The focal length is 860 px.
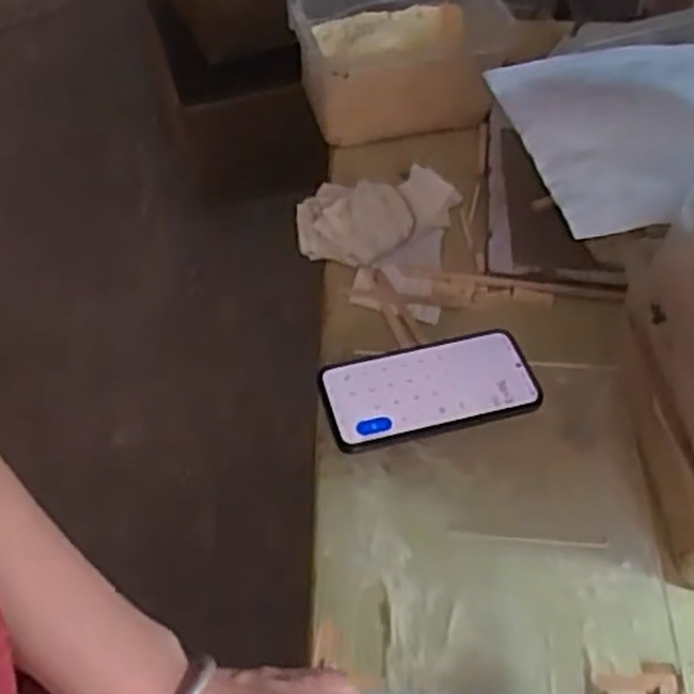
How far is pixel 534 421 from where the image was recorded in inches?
29.82

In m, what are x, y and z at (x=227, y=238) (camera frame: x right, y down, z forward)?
(-0.288, -0.263, 2.042)

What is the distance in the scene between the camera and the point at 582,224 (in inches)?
27.34

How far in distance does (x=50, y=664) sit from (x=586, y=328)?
63.7 centimetres

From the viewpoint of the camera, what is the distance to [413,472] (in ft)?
2.504

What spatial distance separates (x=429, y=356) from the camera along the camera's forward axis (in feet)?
2.294

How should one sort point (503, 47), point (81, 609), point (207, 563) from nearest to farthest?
point (81, 609) → point (503, 47) → point (207, 563)

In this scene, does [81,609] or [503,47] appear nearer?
[81,609]

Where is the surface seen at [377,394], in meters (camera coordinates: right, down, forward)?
(0.023, 0.036, 0.677)

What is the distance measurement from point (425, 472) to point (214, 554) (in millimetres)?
1011

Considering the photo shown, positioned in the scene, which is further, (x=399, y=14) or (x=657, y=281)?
(x=399, y=14)

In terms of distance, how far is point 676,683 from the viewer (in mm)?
572

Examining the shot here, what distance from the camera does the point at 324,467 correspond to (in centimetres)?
74.1

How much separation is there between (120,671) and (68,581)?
4.7cm

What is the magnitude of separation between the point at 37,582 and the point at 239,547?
1.309m

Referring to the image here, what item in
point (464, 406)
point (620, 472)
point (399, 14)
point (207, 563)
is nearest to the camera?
point (464, 406)

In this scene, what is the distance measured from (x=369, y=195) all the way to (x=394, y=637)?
464 millimetres

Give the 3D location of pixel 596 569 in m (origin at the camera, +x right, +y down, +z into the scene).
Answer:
(0.198, 0.176, 0.717)

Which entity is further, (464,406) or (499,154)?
(499,154)

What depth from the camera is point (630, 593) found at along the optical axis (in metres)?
0.701

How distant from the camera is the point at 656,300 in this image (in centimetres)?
68.1

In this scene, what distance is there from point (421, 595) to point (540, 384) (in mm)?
193

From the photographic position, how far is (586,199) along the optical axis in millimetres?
706
